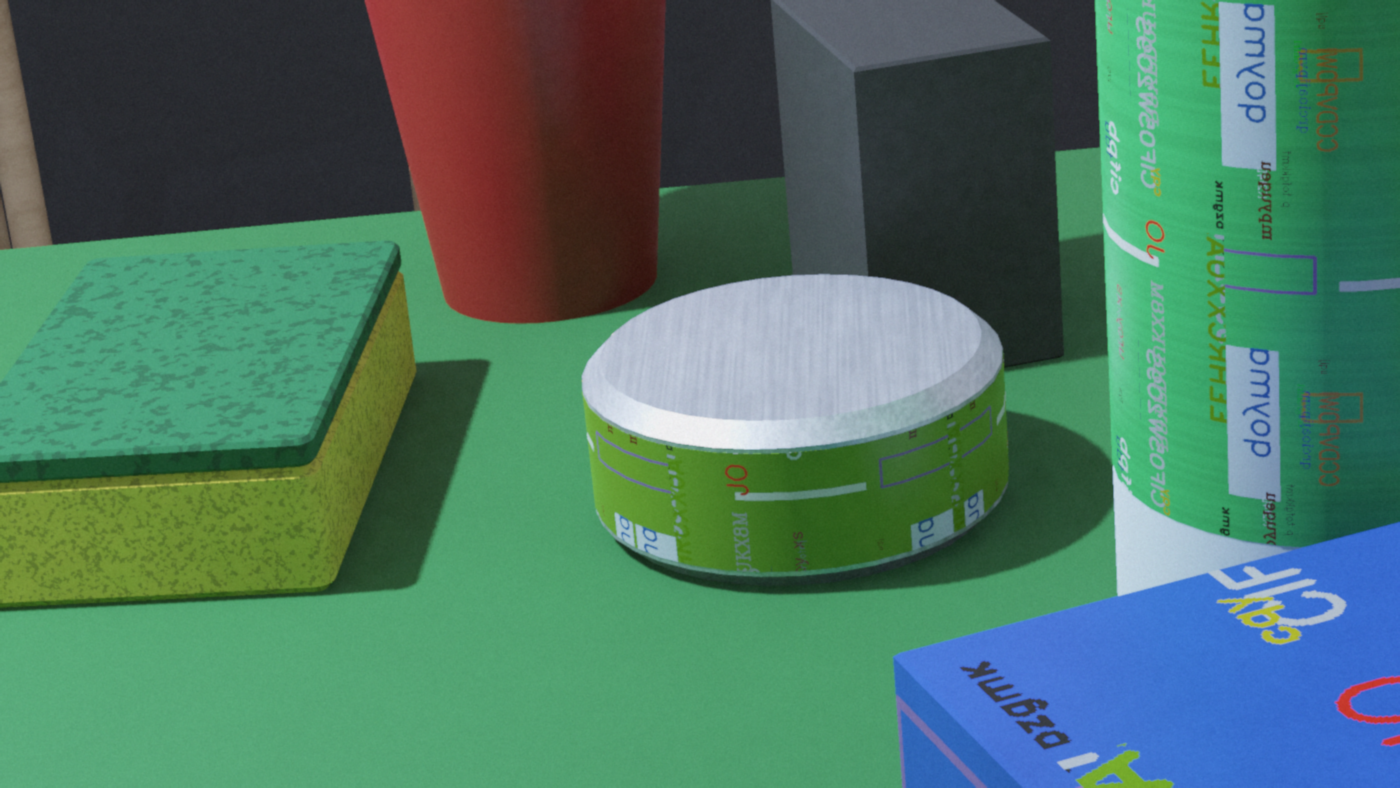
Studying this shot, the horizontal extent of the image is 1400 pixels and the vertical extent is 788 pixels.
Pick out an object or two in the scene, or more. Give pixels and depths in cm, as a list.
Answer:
- sponge (201,423): 58.8 cm
- box (925,155): 64.1 cm

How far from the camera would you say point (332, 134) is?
2.98 m

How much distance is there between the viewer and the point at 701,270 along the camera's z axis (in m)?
0.74

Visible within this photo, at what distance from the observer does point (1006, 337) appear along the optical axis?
662 millimetres

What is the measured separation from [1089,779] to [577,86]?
0.32 meters

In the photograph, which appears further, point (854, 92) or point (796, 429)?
point (854, 92)

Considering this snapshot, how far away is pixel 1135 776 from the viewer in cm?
40.1

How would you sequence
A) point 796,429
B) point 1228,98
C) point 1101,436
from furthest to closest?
point 1101,436, point 796,429, point 1228,98

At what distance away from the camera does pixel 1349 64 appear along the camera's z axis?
0.45m

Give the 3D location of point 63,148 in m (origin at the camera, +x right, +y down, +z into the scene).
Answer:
(-0.648, -0.250, 3.017)

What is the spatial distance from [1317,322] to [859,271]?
199mm

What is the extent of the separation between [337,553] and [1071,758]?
225 millimetres

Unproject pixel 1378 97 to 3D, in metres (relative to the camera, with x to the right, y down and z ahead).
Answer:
(0.103, -0.045, 0.451)

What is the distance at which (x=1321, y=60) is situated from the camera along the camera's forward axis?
44.9 centimetres

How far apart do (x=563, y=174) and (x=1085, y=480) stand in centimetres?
15.9

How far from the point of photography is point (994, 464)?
587 mm

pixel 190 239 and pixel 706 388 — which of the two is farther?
pixel 190 239

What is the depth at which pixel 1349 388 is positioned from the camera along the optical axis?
46.9 centimetres
